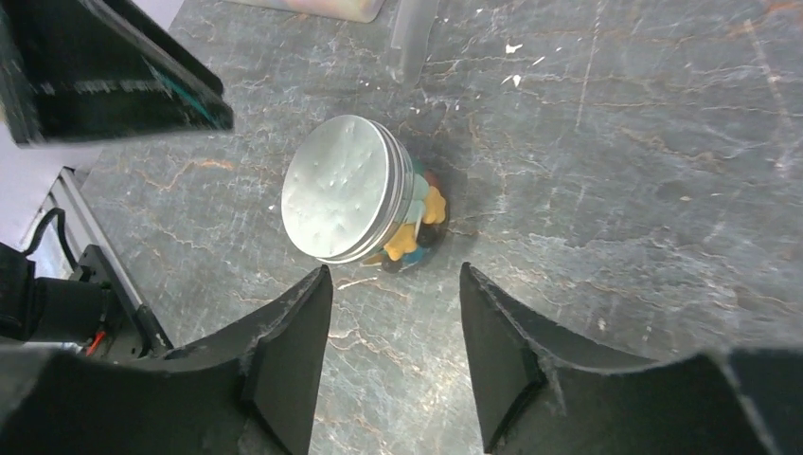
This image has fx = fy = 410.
Measured sideways from the fingers, the position of the lid at (338, 182) is 1.3 in left.
The small jar at (364, 201) is positioned to the gripper's left.
The fingertips would draw level with the small jar at (364, 201) after a forward move of 2.6 in.
